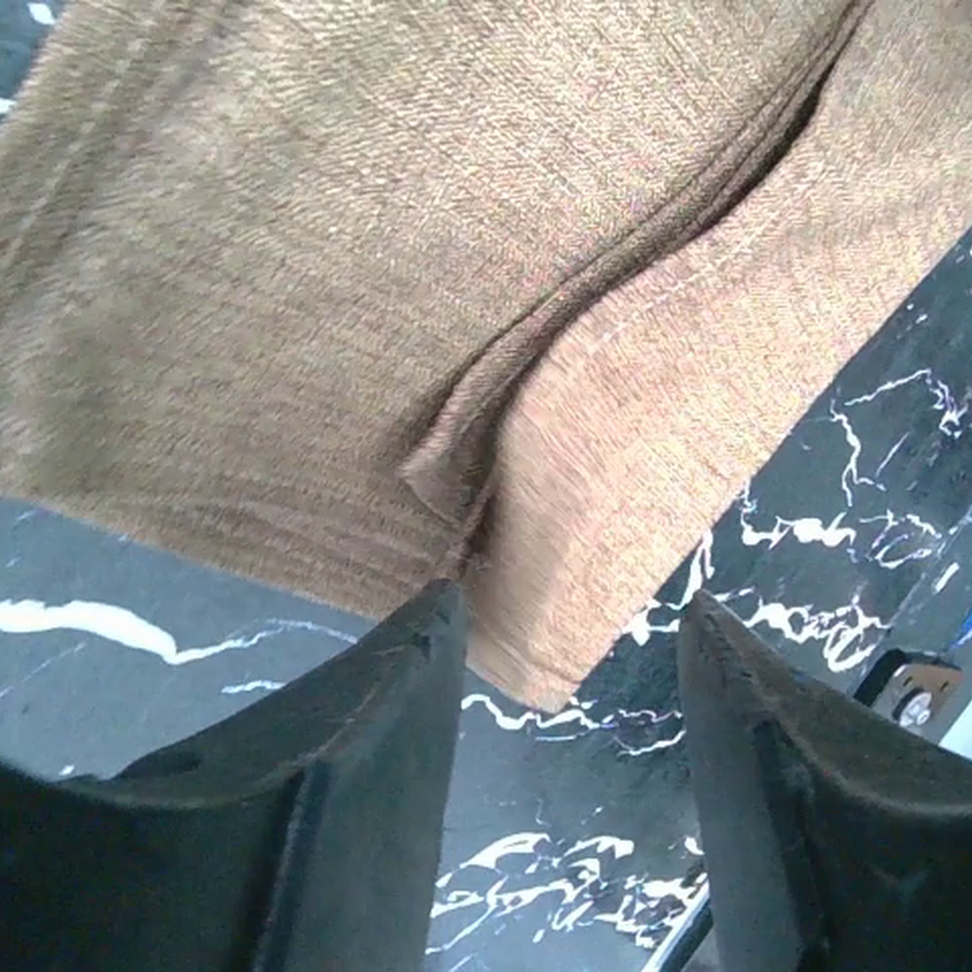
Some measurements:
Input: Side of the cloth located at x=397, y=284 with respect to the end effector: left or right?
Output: left
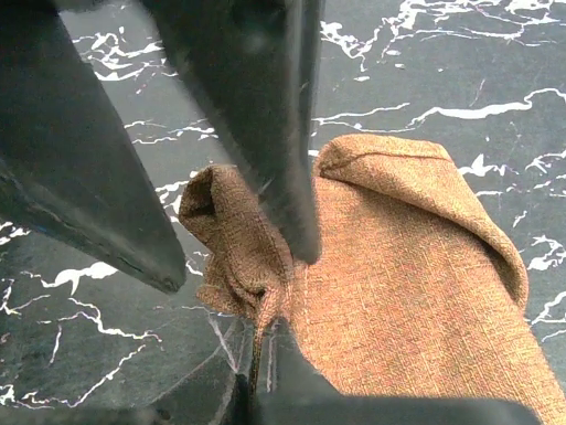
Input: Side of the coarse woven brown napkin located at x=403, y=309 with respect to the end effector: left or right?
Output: right
